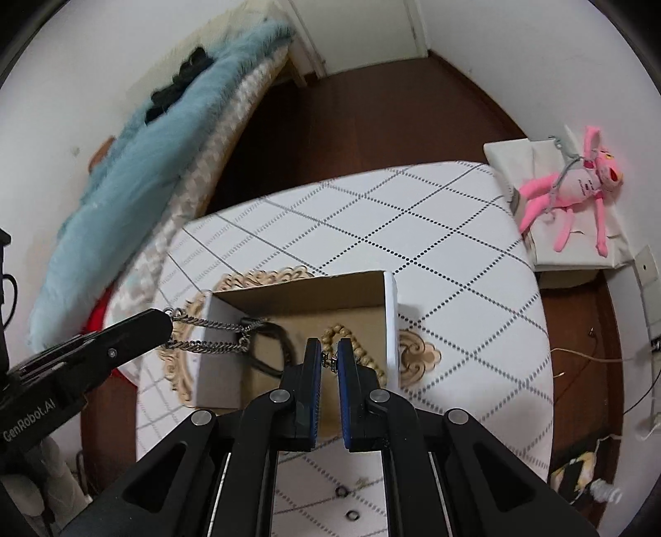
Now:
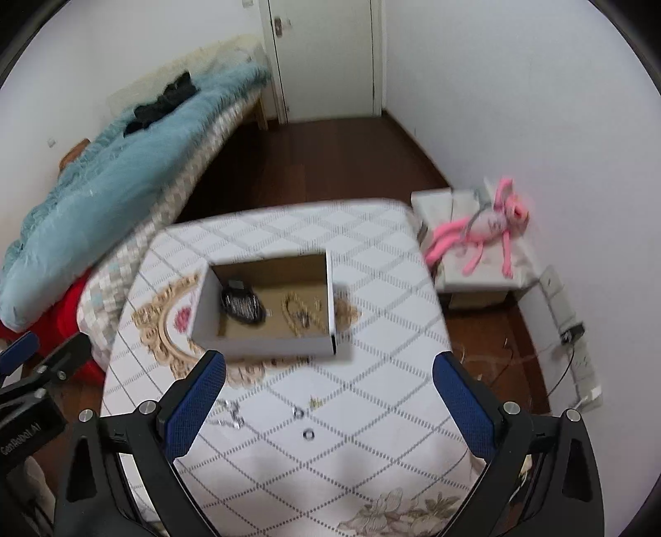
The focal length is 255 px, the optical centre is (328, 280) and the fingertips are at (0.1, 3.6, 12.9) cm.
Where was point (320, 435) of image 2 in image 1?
[367, 516]
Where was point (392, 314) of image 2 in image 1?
[484, 358]
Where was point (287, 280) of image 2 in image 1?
[329, 305]
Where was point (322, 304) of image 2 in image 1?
[382, 342]
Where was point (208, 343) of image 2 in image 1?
[221, 402]
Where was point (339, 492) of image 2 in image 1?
out of view
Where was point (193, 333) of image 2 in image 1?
[198, 395]
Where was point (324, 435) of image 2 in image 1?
[373, 517]
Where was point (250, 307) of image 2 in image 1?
[278, 350]
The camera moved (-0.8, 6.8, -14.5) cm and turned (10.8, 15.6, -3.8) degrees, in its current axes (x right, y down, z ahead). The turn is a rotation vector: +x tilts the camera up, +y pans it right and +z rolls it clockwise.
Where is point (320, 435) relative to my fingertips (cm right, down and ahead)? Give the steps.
In image 1: (367, 516)
Lens distortion: too large to triangulate
Depth ≈ 26.5 cm
Right of the camera ≈ -1.0 cm
Down from the camera ≈ 18.5 cm
From the fingertips = (right, down, depth) - fingertips = (-1.0, 18.5, 26.5) - (0.1, 3.6, 12.9) = (-1.1, 14.9, 13.6) cm
Between the fingers? no
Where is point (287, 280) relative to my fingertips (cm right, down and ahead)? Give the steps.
In image 1: (329, 305)
Lens distortion: small
With the camera's turn undone = (329, 305) rotated by (-10.8, -15.6, 3.8) degrees = (253, 355)
Disparity in y = 355 - 280 = 75 px
Pixels from centre = 355 - 280 = 75 px
Depth = (focal length × move down - pixels from centre × move ahead) / disparity = (255 × 6.8 - 75 × (-14.5)) / 75 = (1734 - (-1087.5)) / 75 = 2821.5 / 75 = 37.6 cm
Right of the camera ≈ -6.2 cm
Down from the camera ≈ -0.1 cm
From the fingertips = (right, down, depth) - fingertips = (-6.2, -0.1, 37.6) - (0.1, 3.6, 12.9) = (-6.3, -3.7, 24.7) cm
Between the fingers? no
